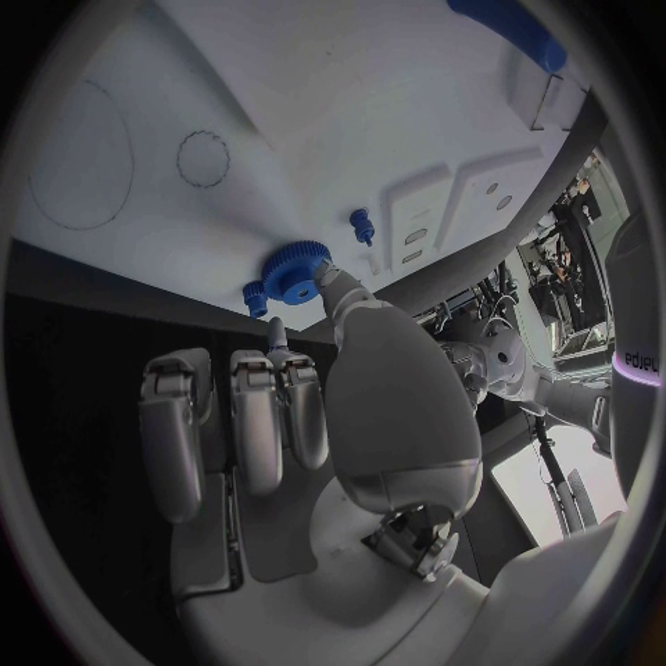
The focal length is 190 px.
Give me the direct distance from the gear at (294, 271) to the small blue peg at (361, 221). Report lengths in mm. 56 mm
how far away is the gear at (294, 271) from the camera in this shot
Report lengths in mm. 134 mm
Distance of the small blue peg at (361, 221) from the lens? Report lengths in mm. 117 mm
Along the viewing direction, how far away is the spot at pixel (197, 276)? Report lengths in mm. 110 mm
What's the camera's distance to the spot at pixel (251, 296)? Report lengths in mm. 141 mm
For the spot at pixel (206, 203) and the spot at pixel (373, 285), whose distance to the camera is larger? the spot at pixel (373, 285)
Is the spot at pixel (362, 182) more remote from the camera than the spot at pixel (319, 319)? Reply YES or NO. NO
